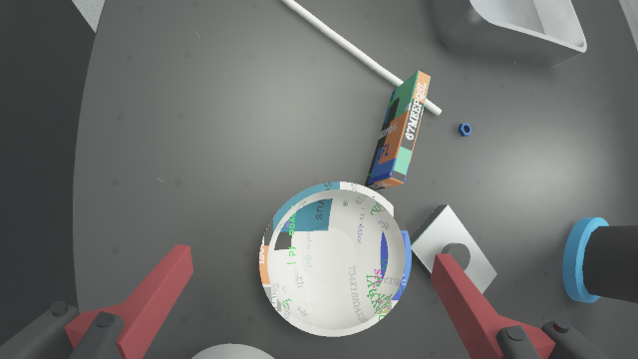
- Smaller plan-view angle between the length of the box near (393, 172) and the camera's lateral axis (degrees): 71
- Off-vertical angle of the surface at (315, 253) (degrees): 90
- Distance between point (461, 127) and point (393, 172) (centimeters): 9.6
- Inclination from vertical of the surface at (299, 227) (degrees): 60
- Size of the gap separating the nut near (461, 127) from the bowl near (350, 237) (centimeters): 9.5
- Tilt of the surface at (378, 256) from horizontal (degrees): 37
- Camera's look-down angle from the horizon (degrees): 76
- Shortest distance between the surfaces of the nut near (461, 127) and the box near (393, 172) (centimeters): 5.1
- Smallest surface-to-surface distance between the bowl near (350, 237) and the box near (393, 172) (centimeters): 0.8
